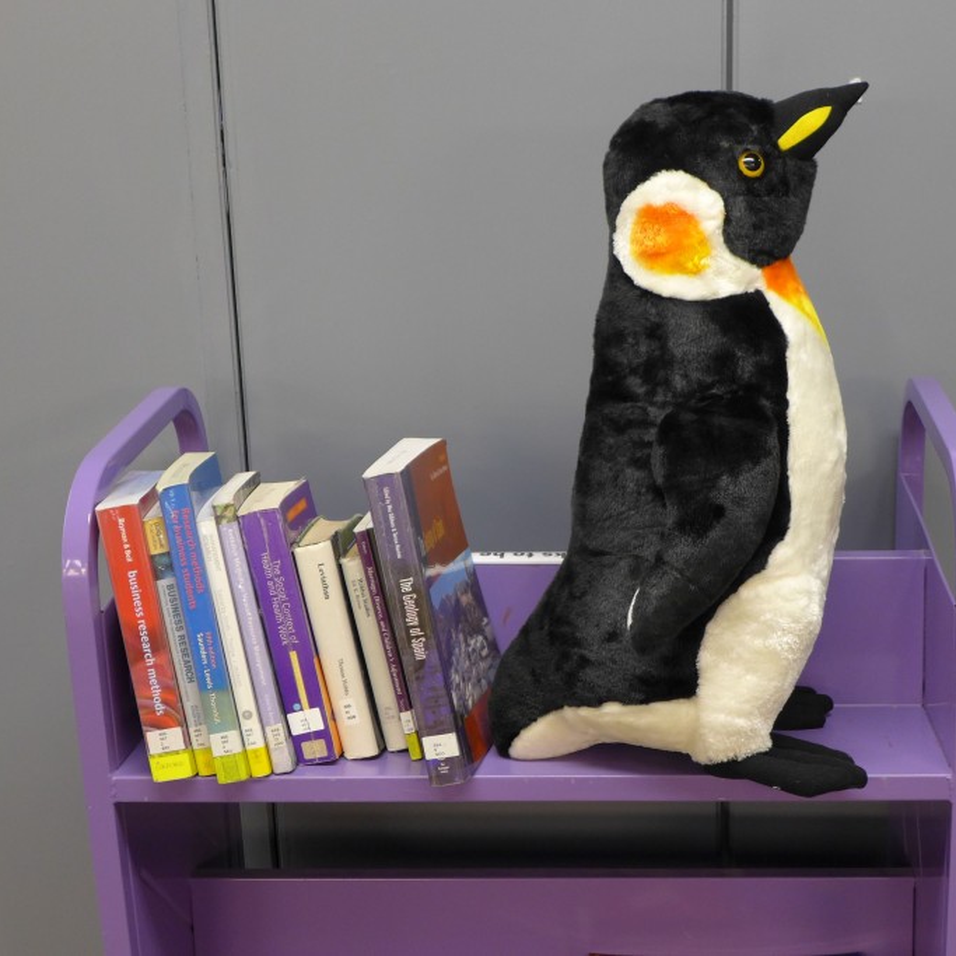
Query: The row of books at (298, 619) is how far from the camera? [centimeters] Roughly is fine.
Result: 155 cm
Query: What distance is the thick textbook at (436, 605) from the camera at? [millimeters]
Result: 1534 mm
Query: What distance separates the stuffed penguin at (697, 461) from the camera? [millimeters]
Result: 1449 mm
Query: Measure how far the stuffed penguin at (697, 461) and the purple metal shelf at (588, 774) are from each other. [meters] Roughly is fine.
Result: 0.28 m
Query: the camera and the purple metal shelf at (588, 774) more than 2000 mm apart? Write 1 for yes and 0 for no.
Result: 0
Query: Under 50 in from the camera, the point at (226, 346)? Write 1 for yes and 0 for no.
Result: 0
